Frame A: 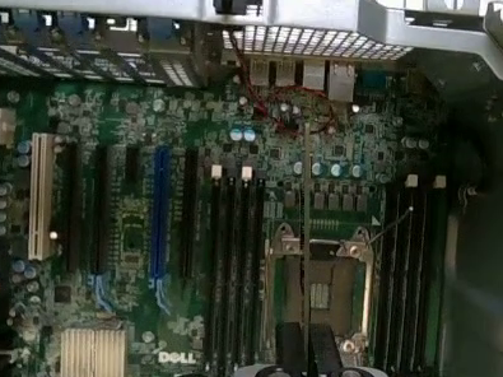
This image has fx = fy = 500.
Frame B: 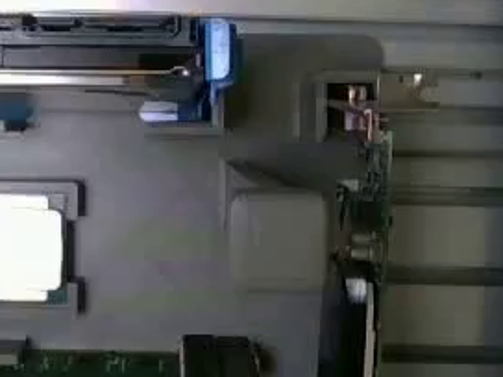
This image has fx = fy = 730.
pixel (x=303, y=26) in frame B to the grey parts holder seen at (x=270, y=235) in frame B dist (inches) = 7
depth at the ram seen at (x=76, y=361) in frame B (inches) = 14
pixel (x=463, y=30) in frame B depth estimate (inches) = 14
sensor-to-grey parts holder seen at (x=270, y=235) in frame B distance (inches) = 8
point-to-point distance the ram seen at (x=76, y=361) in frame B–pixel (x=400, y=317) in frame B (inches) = 6
